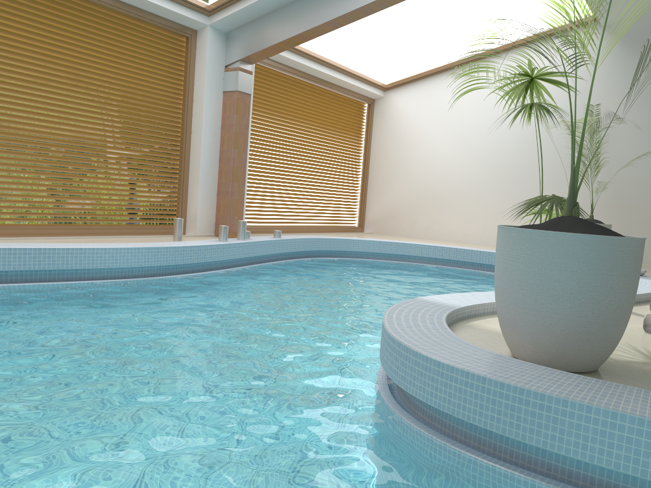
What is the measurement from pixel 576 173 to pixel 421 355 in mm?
1161

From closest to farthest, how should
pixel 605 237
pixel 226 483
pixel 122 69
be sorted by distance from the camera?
pixel 226 483
pixel 605 237
pixel 122 69

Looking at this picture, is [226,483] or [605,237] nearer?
[226,483]

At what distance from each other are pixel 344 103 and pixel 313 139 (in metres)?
1.41

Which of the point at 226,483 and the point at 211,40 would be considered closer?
the point at 226,483

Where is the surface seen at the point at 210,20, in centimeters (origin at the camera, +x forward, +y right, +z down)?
(808, -164, -320)

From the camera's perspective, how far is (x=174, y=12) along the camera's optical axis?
25.0ft

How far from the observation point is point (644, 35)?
31.9 ft

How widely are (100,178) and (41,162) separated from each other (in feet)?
2.65

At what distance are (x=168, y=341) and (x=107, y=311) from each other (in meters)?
0.97

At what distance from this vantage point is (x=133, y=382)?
2758 millimetres

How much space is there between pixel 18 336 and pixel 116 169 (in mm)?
4665

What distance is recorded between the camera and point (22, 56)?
6.50 m

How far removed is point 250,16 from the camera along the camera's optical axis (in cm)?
800

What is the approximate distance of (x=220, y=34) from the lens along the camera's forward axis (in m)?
8.32

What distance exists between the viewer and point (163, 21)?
7.73 m

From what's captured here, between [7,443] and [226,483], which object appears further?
[7,443]

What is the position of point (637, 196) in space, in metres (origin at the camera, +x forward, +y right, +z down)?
(9.83, 5.44, -0.83)

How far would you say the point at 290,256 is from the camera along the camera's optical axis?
340 inches

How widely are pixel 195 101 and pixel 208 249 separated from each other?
2.83 metres

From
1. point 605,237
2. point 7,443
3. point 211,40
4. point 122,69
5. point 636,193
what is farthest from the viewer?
point 636,193

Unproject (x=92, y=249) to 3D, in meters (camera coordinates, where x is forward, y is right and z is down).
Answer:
(5.36, -2.22, 0.05)

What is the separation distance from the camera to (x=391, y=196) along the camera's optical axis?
41.0 ft
